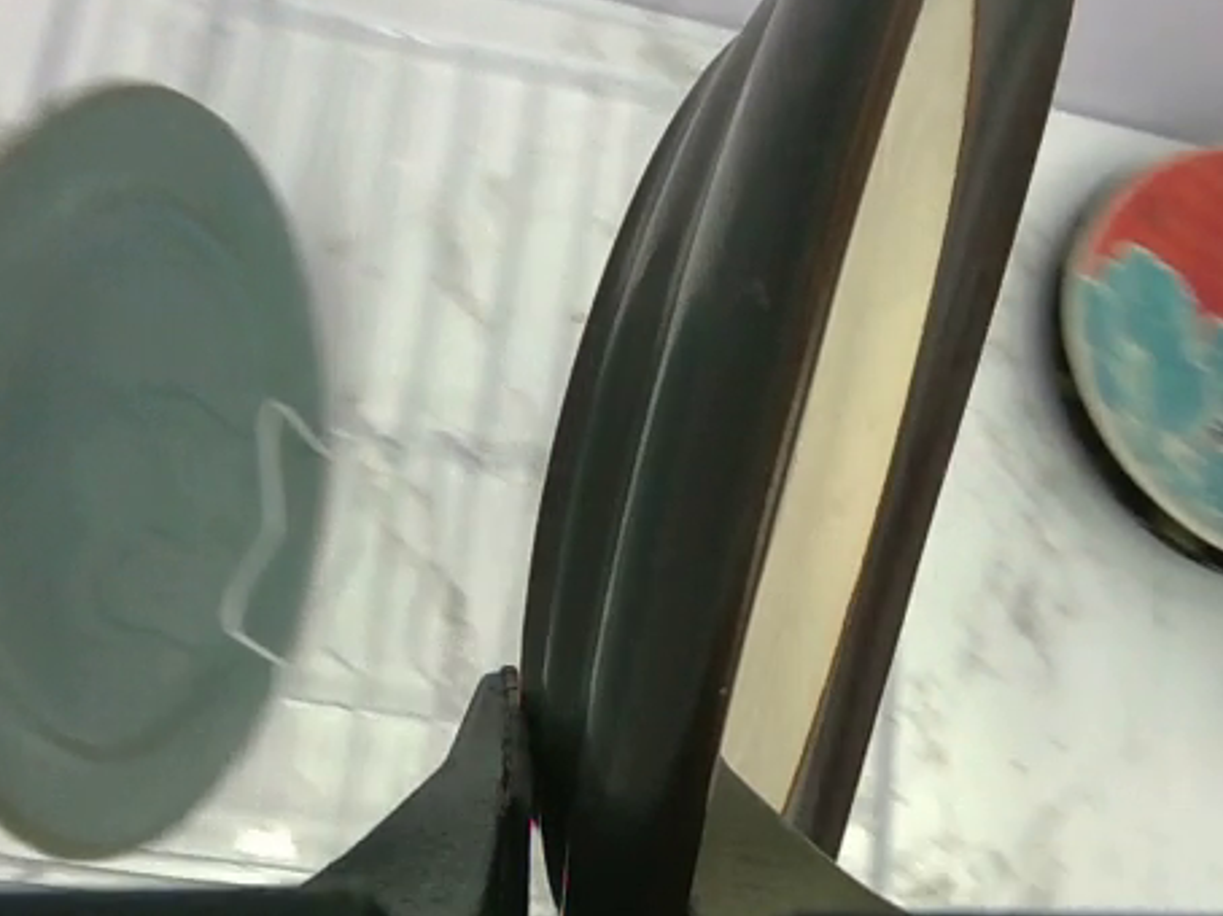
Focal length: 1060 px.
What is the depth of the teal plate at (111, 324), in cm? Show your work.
True span ≈ 19.8 cm
Edge pixels: (23, 839), (168, 93)
Span in the image = √((168 − 23)² + (839 − 93)²) = 760 px
Distance from the camera = focal length × true span / span in the image = 1060 × 19.8 / 760 = 27.6 cm
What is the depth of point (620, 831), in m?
0.09
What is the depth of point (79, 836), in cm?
28.2
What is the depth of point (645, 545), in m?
0.09
